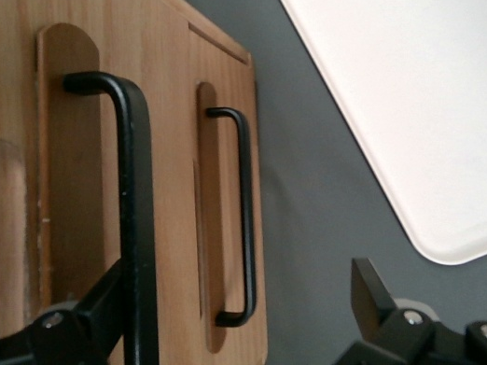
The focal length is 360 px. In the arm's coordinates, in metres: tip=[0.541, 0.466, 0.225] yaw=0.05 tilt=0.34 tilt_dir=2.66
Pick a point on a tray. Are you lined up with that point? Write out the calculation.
Tray: pixel (424, 17)
Going straight down, the gripper lands at: (324, 198)
Error right in the picture: about 0.107 m
Error up in the picture: about 0.184 m
Picture right, in the arm's axes = (cos(yaw), sin(yaw)) = (cos(0.05), sin(0.05)) = (0.999, 0.050)
Picture up, in the arm's axes = (-sin(yaw), cos(yaw)) = (-0.050, 0.999)
Move = error right * picture right + error up * picture up = 0.107 * (0.999, 0.050) + 0.184 * (-0.050, 0.999) = (0.098, 0.189) m
New position = tip + move = (0.541, 0.466) + (0.098, 0.189) = (0.639, 0.655) m
Length of the move = sqrt(0.098^2 + 0.189^2) = 0.213 m
Lined up (within 0.02 m)? 0.213 >= 0.02, so no
